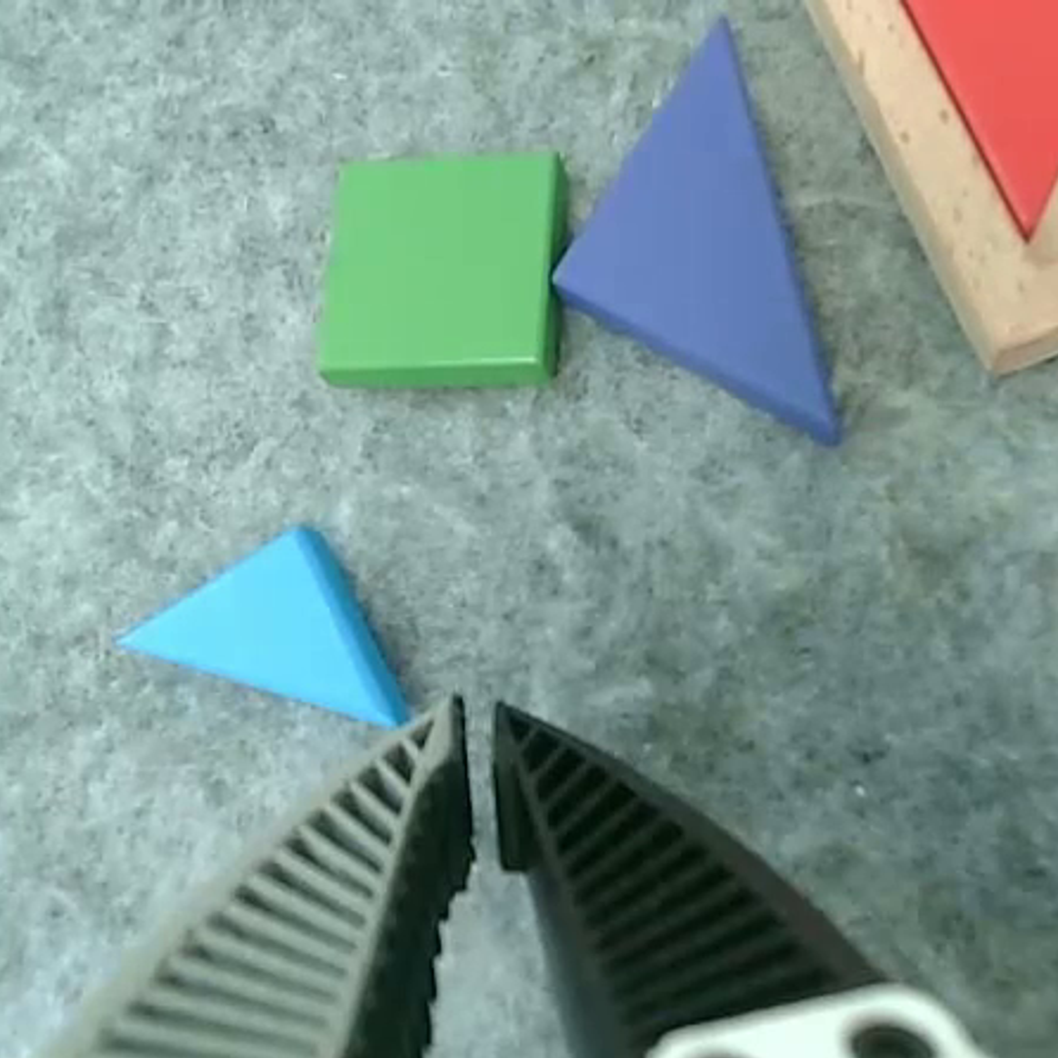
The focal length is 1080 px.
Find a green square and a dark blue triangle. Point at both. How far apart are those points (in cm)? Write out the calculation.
Green square: at (442, 266), depth: about 17.4 cm
Dark blue triangle: at (705, 238), depth: about 16.6 cm
Gap in the image plane: about 4.1 cm
Depth gap = 17.4 - 16.6 = 0.8 cm
Total distance = sqrt(gap in the image plane^2 + depth gap^2) = sqrt(4.1^2 + 0.8^2) = 4.2 cm
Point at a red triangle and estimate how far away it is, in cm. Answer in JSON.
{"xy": [1014, 84], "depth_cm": 15.9}
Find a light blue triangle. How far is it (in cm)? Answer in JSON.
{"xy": [266, 629], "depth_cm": 16.8}
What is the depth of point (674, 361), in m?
0.167
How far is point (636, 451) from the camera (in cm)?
16.7
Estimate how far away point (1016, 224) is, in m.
0.156
